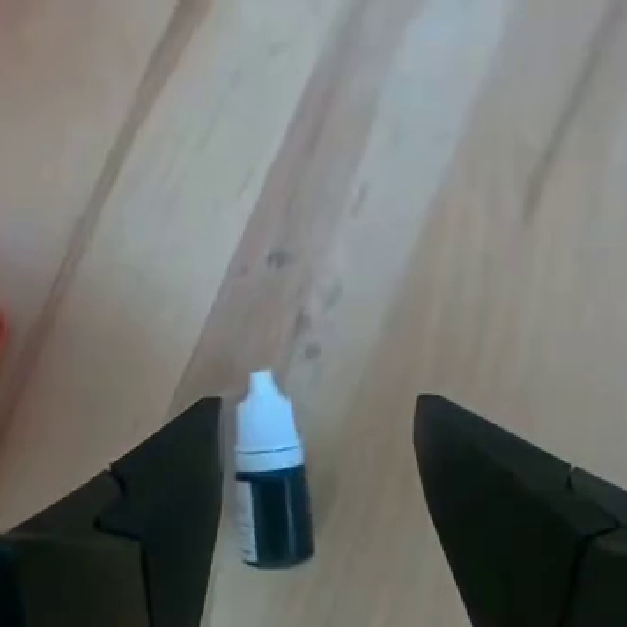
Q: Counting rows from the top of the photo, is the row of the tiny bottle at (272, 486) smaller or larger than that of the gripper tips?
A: The row number is larger for the tiny bottle at (272, 486).
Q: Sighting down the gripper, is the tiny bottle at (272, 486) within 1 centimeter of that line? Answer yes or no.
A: no
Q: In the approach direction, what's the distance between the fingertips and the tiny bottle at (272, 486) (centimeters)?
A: About 2 centimeters along the axis.
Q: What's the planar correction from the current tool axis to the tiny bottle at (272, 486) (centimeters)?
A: It's 1 centimeter to the left and 3 centimeters down.
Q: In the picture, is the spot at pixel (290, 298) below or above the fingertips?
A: In the picture, the spot at pixel (290, 298) is above the fingertips.
